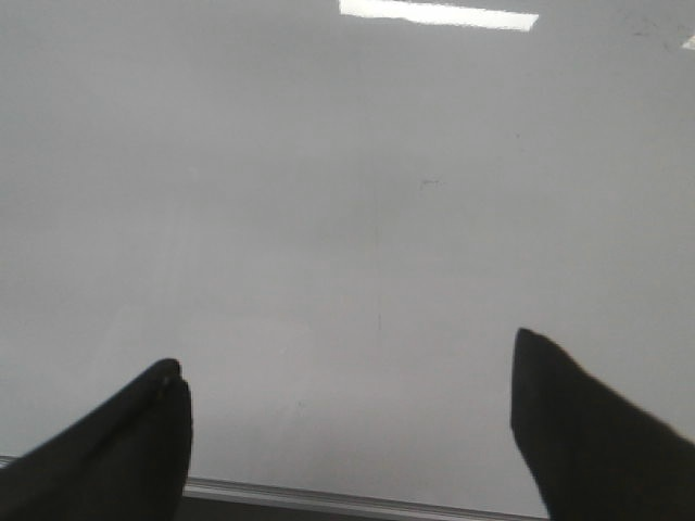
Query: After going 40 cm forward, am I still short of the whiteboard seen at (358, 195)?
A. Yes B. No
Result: B
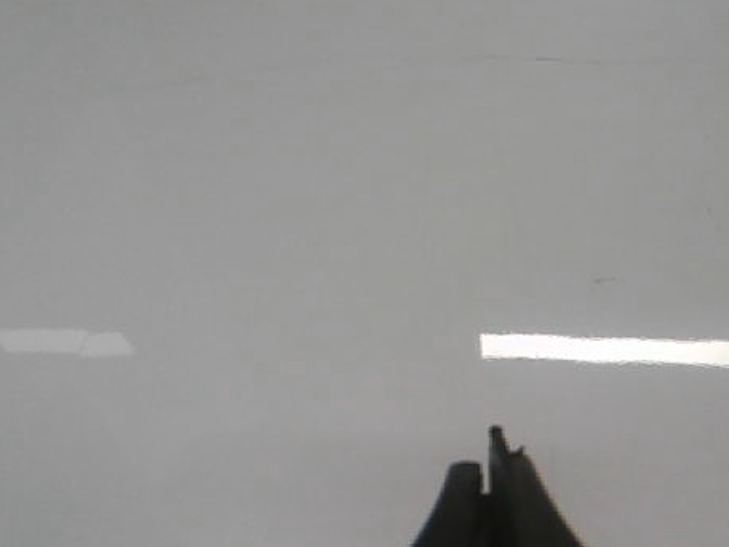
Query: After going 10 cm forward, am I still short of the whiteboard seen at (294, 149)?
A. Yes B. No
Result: A
